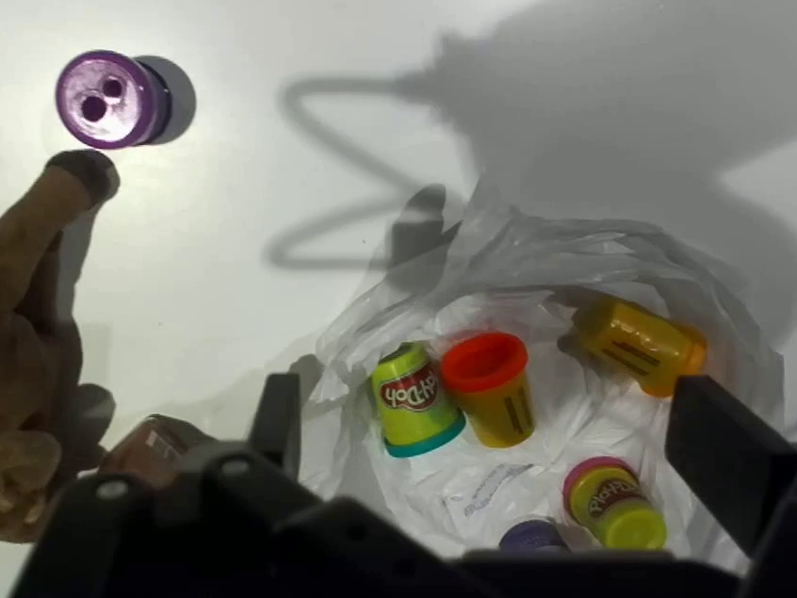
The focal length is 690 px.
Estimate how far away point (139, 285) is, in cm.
40.1
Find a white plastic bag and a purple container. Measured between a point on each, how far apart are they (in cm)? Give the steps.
White plastic bag: at (519, 263), depth ≈ 34.1 cm
Purple container: at (113, 95), depth ≈ 32.0 cm
Offset across the image ≈ 20.7 cm
Depth offset = 34.1 - 32.0 = 2.1 cm
Total distance = √(offset across the image² + depth offset²) = √(20.7² + 2.1²) = 20.8 cm
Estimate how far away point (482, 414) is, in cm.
40.1
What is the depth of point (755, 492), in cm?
12.7
